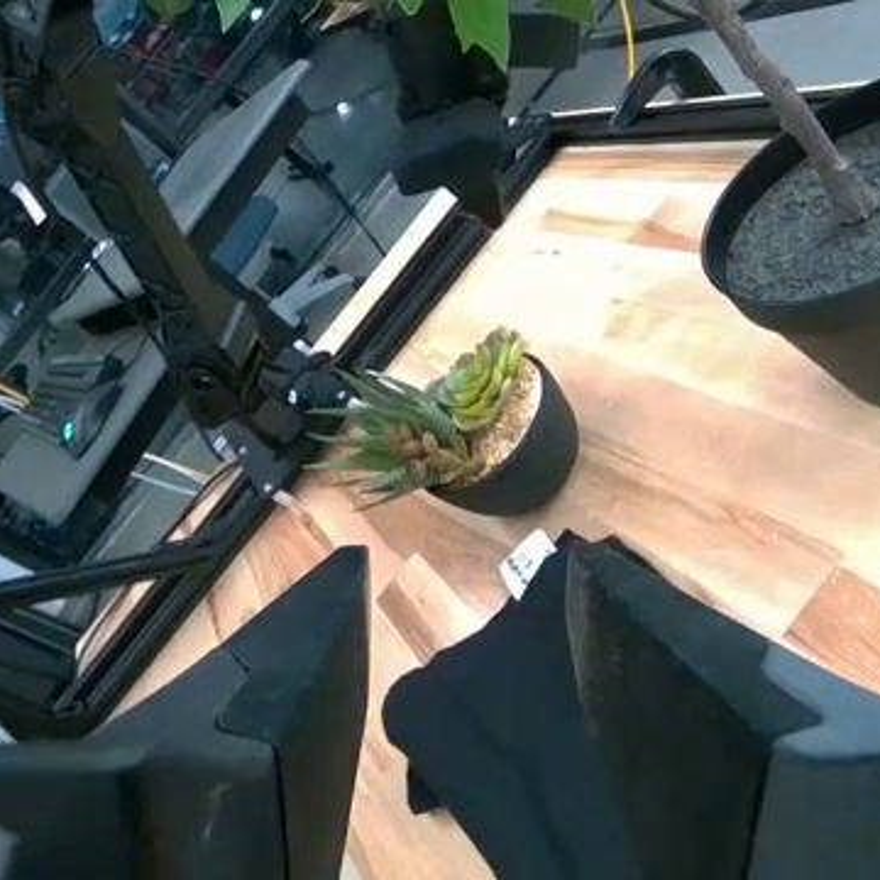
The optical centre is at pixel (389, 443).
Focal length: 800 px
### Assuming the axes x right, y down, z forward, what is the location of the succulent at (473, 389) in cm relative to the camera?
[4.0, -3.0, 46.5]

